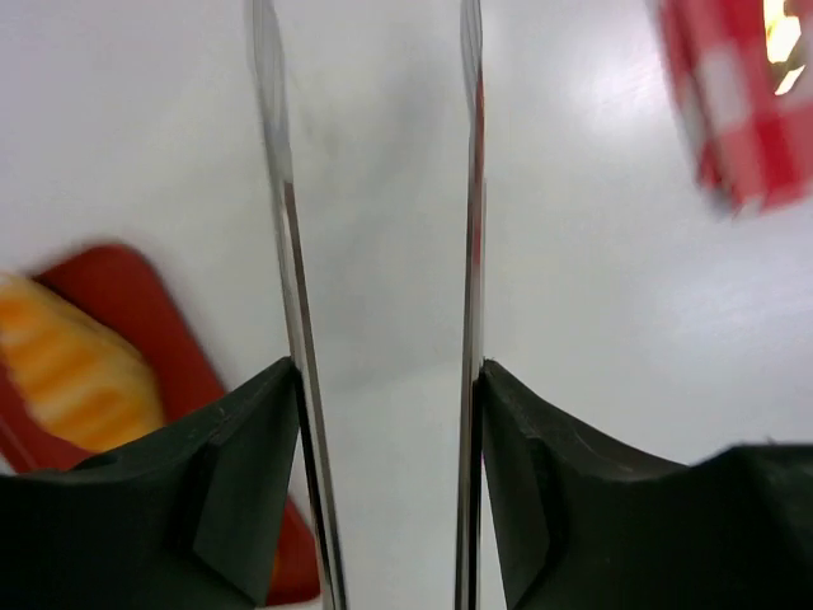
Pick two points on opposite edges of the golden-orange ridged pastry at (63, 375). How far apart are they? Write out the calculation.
Actual size ≈ 7.8 cm
Edges: (34, 421), (98, 322)
Size in pixels = √((98 - 34)² + (421 - 322)²) = 118 px
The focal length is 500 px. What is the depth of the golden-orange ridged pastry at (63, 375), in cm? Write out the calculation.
Distance = focal length × actual size / size in pixels = 500 × 7.8 / 118 = 33.1 cm
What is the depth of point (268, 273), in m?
0.290
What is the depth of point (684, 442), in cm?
27.8
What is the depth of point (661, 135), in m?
0.222
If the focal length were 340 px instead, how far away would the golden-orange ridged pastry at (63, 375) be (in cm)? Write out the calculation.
Distance = focal length × actual size / size in pixels = 340 × 7.8 / 118 = 22.5 cm
